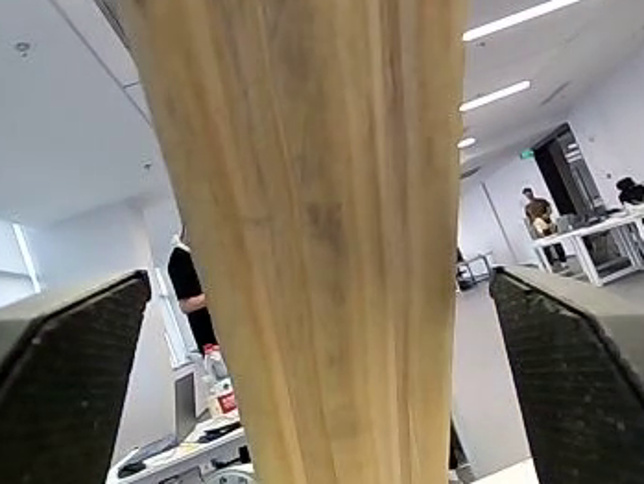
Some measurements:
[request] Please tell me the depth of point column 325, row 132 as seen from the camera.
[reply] About 0.078 meters.
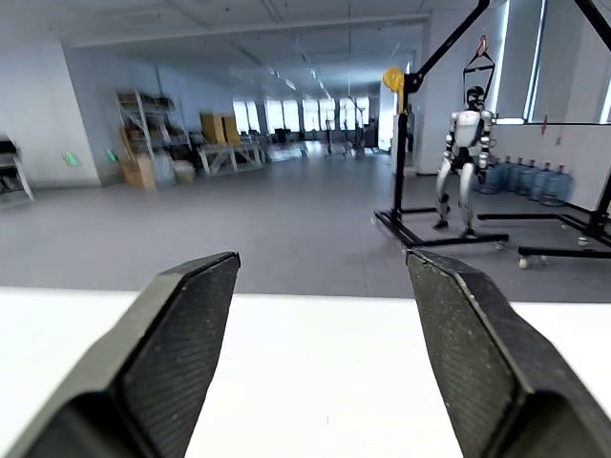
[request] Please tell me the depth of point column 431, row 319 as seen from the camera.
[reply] About 0.083 meters.
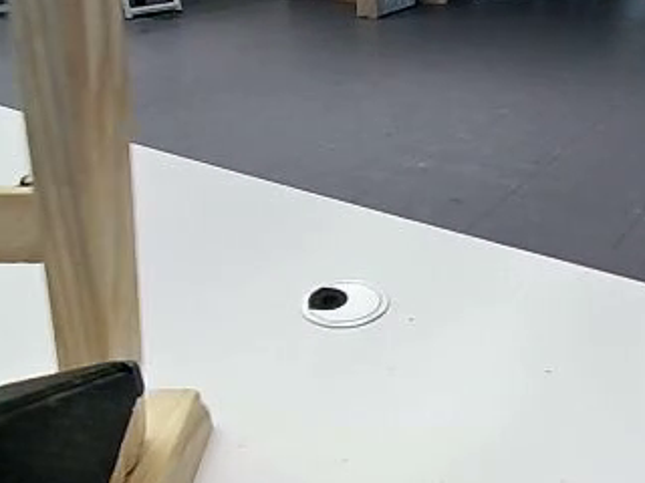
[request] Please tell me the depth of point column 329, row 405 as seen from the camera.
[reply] About 0.327 meters.
